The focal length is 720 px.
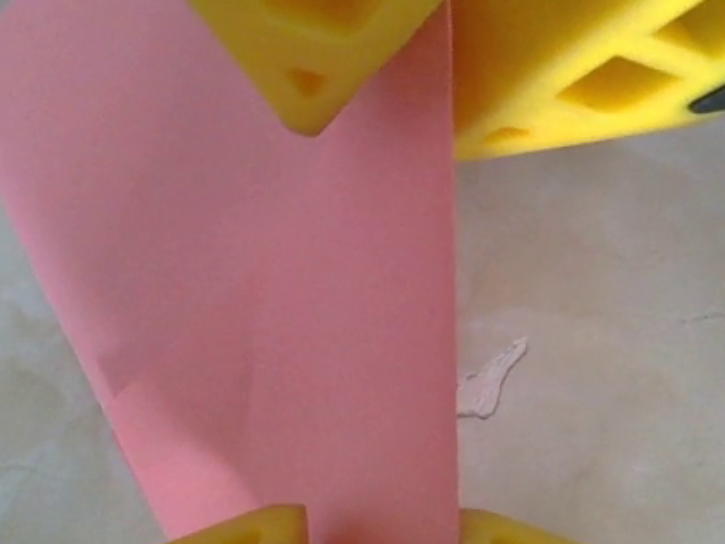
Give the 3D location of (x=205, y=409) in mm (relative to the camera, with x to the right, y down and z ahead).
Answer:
(-27, 23, 123)

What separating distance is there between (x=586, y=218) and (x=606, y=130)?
3.9cm

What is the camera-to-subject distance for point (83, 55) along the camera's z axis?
0.154 metres

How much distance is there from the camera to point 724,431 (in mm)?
105

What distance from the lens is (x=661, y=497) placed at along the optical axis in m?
0.103

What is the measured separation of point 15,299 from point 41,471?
0.118 feet

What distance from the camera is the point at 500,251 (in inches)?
4.88

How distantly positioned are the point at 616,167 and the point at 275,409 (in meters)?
0.072

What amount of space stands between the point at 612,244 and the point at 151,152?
0.288 feet

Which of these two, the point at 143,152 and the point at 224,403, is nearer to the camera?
the point at 224,403

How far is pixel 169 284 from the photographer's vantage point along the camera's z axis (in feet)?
0.436

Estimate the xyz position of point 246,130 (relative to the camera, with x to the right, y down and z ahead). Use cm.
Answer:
(-2.1, -2.5, 12.9)

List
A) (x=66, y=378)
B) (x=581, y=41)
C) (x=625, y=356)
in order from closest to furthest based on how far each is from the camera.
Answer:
1. (x=581, y=41)
2. (x=625, y=356)
3. (x=66, y=378)

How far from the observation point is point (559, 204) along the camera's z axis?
12.5 cm

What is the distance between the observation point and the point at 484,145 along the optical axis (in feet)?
0.289

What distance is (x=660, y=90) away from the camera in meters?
0.077

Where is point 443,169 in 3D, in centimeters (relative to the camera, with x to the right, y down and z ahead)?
(0.9, -1.2, 8.4)

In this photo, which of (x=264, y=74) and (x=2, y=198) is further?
(x=2, y=198)

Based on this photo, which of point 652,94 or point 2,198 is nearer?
point 652,94

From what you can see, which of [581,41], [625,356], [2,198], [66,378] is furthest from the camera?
[2,198]

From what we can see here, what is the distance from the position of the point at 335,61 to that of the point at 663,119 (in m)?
0.040

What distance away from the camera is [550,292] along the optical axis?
4.68 inches

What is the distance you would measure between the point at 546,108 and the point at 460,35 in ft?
0.042
